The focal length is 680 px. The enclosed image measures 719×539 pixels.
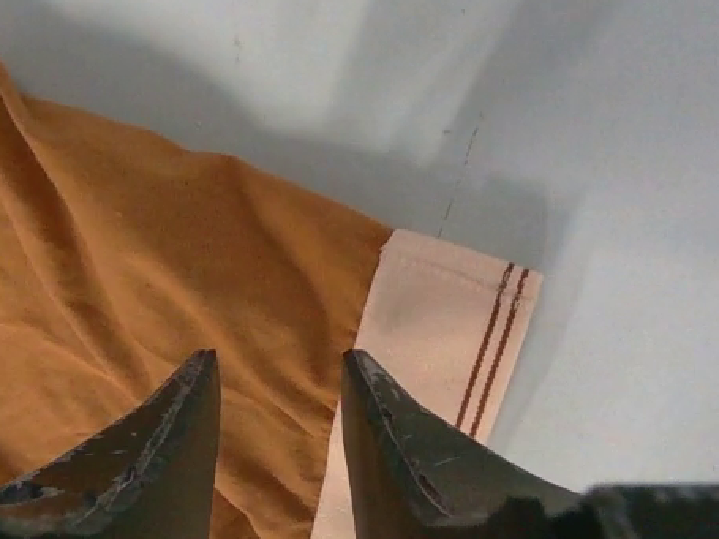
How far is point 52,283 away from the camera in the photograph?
188 millimetres

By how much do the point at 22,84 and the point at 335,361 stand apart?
13.1cm

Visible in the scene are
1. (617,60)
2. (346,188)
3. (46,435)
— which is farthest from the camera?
(46,435)

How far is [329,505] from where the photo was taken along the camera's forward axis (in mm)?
185

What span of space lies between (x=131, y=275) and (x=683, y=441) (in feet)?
0.458

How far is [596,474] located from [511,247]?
61mm

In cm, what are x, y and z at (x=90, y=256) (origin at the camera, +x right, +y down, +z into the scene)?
(-7.6, -0.4, 18.5)

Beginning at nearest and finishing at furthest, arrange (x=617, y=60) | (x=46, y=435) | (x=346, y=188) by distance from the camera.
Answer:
(x=617, y=60), (x=346, y=188), (x=46, y=435)

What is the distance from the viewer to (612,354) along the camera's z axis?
0.166m

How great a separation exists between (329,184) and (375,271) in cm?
3.0

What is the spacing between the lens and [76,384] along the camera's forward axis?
21.7 cm

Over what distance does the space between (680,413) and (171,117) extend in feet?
0.490

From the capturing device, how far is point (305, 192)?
0.169 meters

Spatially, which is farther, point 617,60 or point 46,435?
point 46,435

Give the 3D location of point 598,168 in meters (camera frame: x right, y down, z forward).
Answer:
(0.052, -0.022, 0.157)

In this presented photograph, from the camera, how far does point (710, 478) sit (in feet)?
0.546

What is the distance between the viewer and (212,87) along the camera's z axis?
0.181 meters

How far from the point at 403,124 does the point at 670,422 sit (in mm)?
94

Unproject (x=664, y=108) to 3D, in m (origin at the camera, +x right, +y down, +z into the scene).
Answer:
(0.063, -0.034, 0.150)

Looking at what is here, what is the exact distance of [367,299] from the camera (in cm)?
16.3

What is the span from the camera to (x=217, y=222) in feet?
0.552

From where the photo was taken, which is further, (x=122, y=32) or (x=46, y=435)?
(x=46, y=435)
